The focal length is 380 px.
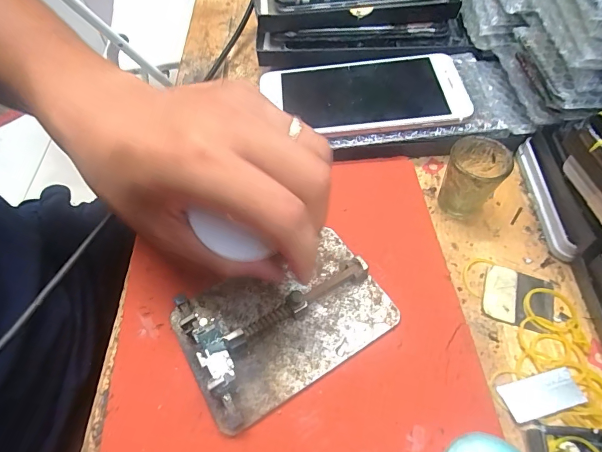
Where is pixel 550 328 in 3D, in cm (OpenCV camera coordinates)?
(14.5, 6.0, 22.6)

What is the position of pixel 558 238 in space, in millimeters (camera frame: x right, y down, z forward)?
(165, 8, 248)

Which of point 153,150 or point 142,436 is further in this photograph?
point 142,436

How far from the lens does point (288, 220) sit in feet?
0.524

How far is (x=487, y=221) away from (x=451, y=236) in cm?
2.9

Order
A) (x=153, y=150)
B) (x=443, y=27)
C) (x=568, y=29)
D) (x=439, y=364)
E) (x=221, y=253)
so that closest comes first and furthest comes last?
1. (x=153, y=150)
2. (x=221, y=253)
3. (x=439, y=364)
4. (x=568, y=29)
5. (x=443, y=27)

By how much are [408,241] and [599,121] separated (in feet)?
0.394

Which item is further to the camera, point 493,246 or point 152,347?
point 493,246

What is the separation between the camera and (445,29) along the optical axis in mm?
341

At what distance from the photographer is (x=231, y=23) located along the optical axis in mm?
413

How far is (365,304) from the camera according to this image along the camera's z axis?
0.755 ft

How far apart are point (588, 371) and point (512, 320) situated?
0.139 feet

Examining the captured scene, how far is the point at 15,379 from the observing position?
0.915 feet

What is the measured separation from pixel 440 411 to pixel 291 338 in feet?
0.283

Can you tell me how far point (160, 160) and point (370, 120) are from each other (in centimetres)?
17.3

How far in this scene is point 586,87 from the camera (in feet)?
0.779

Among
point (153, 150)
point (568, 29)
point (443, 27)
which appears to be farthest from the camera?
point (443, 27)

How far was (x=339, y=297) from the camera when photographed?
233 mm

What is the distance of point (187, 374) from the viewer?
0.213m

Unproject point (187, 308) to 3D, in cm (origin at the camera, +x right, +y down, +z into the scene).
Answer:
(-6.7, 4.9, 22.4)

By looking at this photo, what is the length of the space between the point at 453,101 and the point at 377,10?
4.49 inches

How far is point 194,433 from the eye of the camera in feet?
0.648
